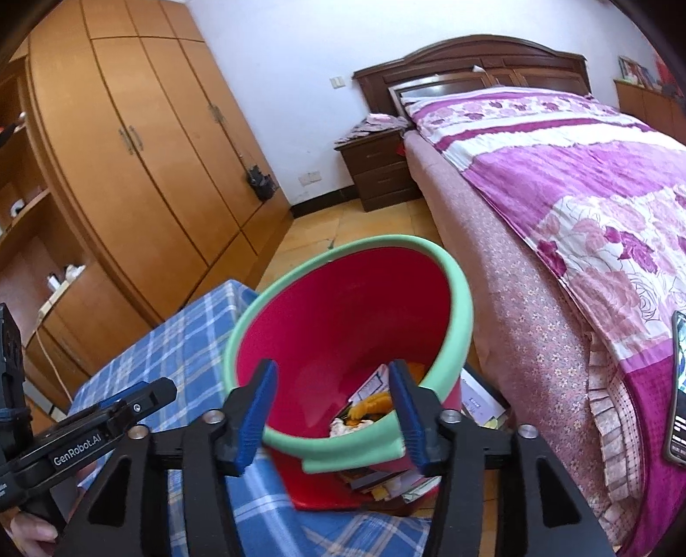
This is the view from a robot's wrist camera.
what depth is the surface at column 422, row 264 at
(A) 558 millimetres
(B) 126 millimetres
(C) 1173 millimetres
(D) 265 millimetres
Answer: (D) 265 millimetres
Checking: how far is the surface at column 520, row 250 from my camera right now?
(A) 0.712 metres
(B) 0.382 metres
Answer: (B) 0.382 metres
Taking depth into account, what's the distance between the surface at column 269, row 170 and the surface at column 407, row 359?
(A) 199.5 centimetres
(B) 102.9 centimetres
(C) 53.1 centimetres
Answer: (A) 199.5 centimetres
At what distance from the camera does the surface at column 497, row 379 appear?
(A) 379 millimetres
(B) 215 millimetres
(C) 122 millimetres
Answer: (A) 379 millimetres
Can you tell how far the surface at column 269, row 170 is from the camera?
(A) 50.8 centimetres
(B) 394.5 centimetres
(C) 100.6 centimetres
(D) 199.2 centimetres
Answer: (D) 199.2 centimetres
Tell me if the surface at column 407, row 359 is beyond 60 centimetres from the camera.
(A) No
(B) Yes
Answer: (A) No
